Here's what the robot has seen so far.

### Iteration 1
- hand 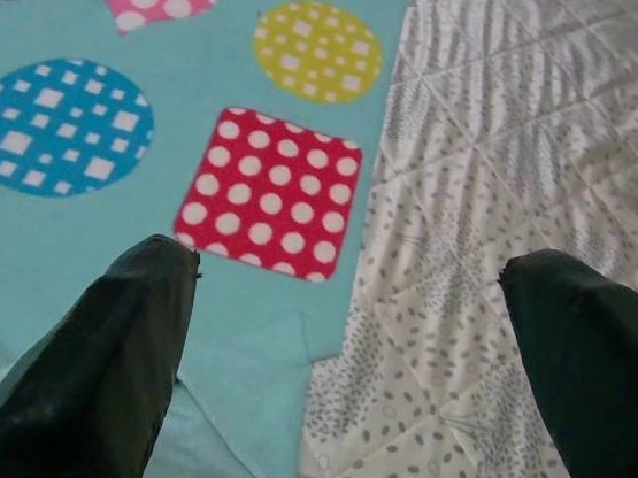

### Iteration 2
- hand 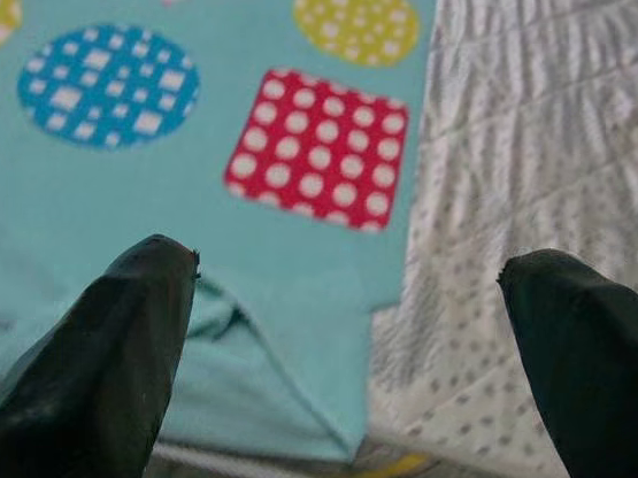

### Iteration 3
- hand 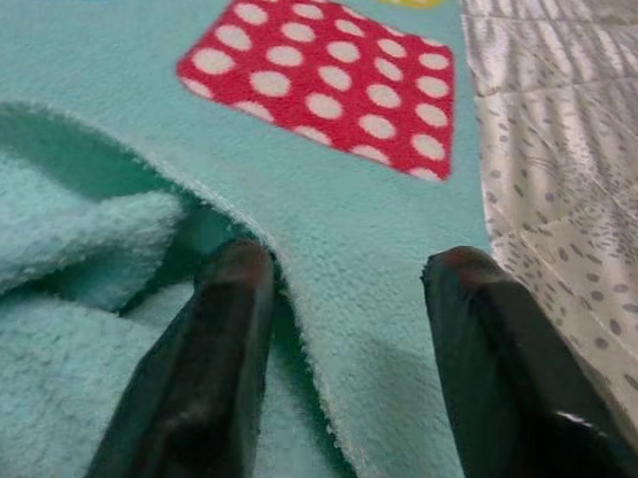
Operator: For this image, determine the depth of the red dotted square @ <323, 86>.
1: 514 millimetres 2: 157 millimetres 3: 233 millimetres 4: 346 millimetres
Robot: 3
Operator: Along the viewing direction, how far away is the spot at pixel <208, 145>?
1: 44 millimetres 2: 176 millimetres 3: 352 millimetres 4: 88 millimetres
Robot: 2
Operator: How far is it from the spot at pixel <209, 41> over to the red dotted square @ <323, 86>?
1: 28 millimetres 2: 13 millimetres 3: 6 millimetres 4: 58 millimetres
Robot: 4
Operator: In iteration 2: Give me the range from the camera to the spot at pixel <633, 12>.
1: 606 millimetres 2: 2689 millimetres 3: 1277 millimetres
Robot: 1
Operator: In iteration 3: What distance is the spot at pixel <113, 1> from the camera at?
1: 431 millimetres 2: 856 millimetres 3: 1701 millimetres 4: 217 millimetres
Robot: 4
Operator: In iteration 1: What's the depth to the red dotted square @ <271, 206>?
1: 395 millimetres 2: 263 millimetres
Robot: 1
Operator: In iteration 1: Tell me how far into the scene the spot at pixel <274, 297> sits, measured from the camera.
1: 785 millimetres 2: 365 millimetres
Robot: 2
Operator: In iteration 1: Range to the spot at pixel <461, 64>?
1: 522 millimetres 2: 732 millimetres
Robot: 1
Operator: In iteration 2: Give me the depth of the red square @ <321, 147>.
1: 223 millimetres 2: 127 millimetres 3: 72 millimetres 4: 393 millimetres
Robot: 4
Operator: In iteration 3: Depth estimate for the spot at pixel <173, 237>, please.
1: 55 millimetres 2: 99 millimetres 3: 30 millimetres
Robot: 2
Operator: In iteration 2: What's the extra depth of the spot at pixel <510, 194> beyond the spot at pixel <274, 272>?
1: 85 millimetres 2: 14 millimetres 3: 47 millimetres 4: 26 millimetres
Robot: 1
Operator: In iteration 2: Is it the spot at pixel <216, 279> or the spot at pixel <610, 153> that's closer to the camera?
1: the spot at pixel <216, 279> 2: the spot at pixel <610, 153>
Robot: 1
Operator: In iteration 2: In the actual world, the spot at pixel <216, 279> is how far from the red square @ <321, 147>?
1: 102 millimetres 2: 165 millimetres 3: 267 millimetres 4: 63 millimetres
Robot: 2
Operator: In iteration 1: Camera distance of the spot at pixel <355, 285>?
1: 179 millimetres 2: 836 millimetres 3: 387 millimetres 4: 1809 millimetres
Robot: 3
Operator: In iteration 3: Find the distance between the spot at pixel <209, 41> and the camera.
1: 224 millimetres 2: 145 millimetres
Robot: 1
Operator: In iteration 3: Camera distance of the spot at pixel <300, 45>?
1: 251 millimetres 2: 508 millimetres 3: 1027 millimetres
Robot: 1
